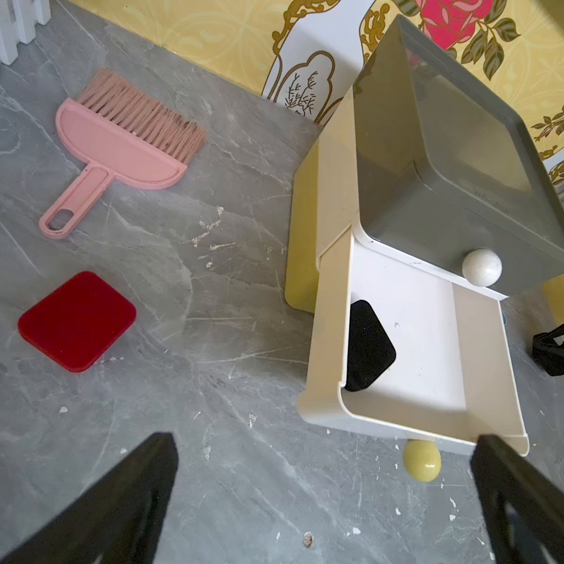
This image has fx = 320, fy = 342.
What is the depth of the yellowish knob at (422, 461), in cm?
24.4
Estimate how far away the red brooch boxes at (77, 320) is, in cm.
23.1
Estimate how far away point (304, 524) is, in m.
0.277
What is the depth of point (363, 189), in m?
0.263
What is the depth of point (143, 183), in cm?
32.3
